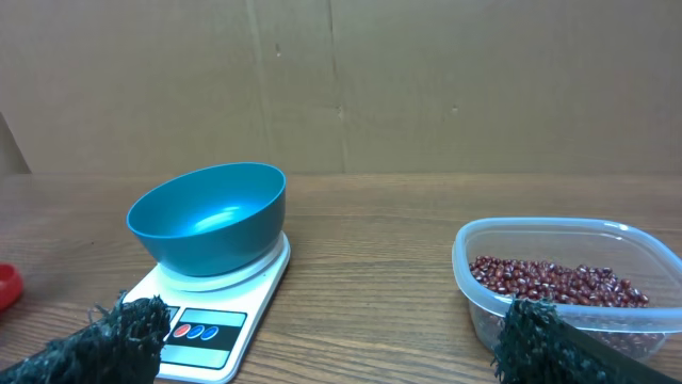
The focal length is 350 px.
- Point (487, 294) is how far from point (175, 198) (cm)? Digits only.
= 35.9
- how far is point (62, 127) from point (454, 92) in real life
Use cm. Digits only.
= 84.4
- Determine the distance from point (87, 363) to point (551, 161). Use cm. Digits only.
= 63.4
